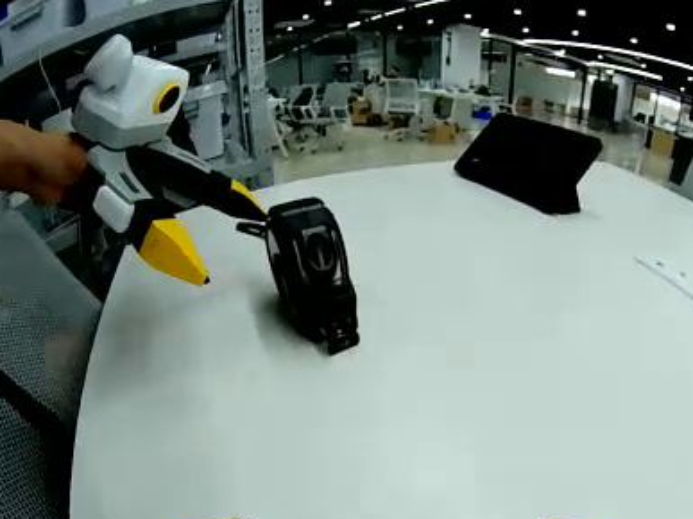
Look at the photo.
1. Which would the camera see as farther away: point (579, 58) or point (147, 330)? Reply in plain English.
Measured from the camera, the farther of point (579, 58) and point (147, 330) is point (579, 58).
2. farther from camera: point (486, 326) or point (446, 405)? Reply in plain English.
Of point (486, 326) and point (446, 405), the one sitting further away is point (486, 326).
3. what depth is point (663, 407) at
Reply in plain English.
In camera coordinates, point (663, 407) has a depth of 6.8 inches.
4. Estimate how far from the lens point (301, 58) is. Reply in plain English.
Seen from the camera, point (301, 58) lies at a depth of 203.1 inches.
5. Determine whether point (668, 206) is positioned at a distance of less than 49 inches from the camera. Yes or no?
yes
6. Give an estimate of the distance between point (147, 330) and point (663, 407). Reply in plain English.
The segment joining point (147, 330) and point (663, 407) has a length of 16.0 inches.
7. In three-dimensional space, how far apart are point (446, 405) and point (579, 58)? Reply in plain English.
A straight line from point (446, 405) to point (579, 58) would be 259.0 inches long.
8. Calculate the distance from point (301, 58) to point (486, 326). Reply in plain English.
The distance separating point (301, 58) and point (486, 326) is roughly 231.2 inches.
